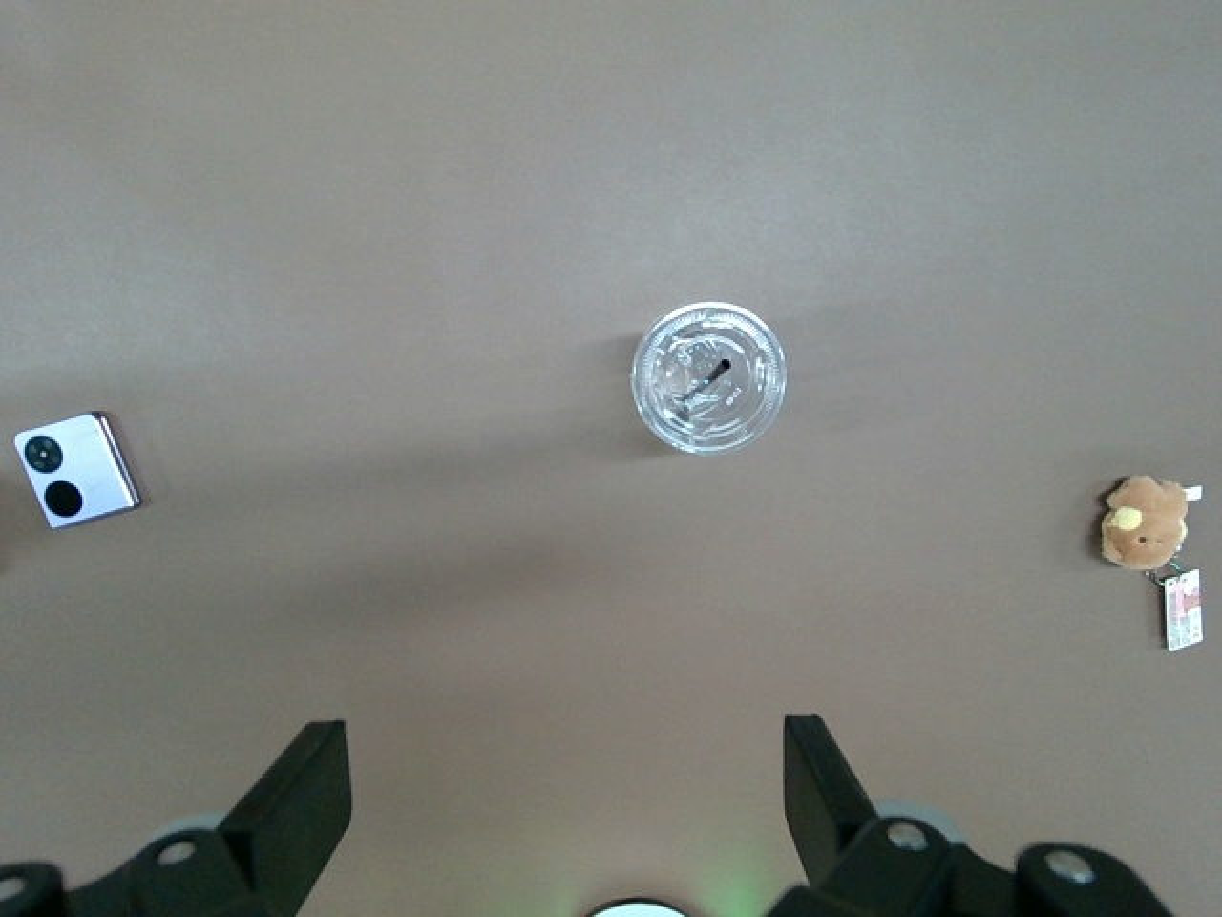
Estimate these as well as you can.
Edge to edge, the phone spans 0.08 m.
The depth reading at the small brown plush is 0.60 m.
